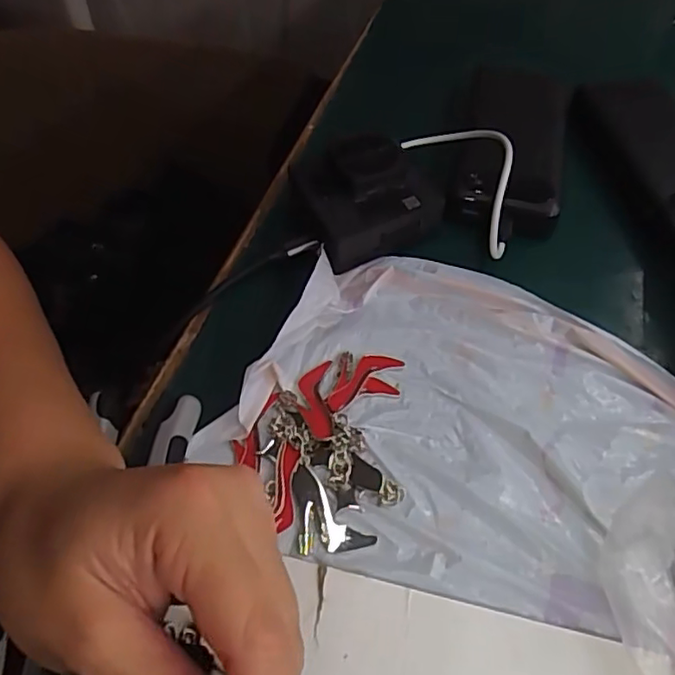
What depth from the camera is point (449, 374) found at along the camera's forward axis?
1.039ft

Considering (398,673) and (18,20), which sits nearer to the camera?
(398,673)

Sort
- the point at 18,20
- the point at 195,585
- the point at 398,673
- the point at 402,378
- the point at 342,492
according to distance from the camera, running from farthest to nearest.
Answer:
the point at 18,20, the point at 402,378, the point at 342,492, the point at 398,673, the point at 195,585

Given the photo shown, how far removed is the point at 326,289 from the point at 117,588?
0.176 m

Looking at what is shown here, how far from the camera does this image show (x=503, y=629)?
0.255 metres

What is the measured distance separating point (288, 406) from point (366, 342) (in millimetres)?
56

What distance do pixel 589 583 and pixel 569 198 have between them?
11.20 inches

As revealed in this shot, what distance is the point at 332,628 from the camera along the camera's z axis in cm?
25.6

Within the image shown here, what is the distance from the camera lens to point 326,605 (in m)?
0.260

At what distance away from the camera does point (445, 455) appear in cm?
29.4

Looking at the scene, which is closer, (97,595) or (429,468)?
(97,595)

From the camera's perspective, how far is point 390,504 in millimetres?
281

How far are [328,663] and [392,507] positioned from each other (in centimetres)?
6.5

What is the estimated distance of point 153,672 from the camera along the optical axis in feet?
0.544

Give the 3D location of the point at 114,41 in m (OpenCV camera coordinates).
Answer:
(-0.358, -0.478, 0.904)

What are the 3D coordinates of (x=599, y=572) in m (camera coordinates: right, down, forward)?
(0.114, 0.099, 0.263)

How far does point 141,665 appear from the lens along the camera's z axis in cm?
16.6

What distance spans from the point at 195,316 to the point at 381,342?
0.106 meters

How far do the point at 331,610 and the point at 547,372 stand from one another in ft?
0.511

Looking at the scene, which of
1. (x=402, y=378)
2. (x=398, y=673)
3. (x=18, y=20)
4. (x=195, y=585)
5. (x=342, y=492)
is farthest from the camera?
(x=18, y=20)

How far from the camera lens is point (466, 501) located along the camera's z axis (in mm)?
282

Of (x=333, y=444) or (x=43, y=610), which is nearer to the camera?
(x=43, y=610)

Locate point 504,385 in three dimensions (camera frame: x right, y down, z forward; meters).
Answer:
(0.089, 0.023, 0.312)
